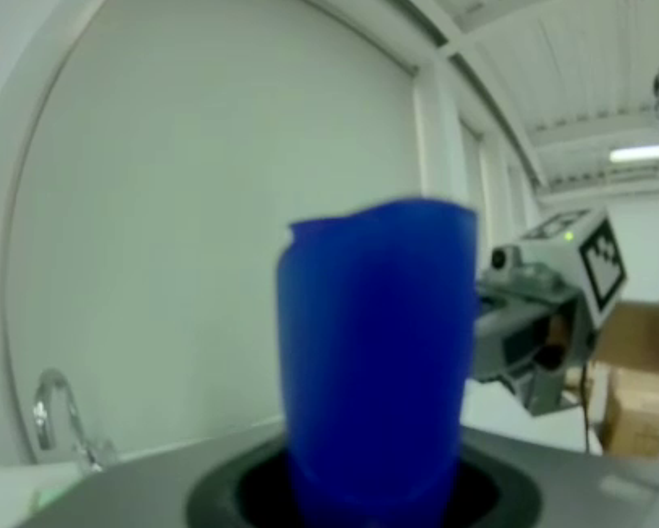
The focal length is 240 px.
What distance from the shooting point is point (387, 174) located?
1.081 meters

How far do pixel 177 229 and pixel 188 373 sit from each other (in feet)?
1.193

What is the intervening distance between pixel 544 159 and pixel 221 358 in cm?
372.6

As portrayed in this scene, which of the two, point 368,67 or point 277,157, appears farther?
point 368,67

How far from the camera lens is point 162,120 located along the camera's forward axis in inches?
22.53

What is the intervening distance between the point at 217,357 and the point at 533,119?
308.0 centimetres

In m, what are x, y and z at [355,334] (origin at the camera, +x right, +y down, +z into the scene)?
(0.005, 0.015, 0.050)

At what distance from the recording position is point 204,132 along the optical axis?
64.2cm

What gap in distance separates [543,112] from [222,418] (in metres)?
3.170

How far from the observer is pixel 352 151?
96.6 cm

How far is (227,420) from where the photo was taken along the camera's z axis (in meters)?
0.577

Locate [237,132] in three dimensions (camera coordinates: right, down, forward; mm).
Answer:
(-284, -403, 699)

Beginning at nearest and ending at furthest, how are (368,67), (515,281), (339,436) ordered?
(339,436), (515,281), (368,67)

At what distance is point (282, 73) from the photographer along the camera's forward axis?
2.636 ft

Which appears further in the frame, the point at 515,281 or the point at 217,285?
the point at 217,285

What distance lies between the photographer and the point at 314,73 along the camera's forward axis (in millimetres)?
889

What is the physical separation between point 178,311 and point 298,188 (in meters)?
0.516

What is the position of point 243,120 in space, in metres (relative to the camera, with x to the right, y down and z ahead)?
(-0.273, -0.450, 0.712)

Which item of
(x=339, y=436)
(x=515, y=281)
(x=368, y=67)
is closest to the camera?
(x=339, y=436)

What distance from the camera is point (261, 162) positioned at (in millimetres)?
737

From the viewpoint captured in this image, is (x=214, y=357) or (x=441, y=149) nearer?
(x=214, y=357)

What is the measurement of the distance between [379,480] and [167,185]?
2.396 ft

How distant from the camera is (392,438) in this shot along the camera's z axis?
47 millimetres
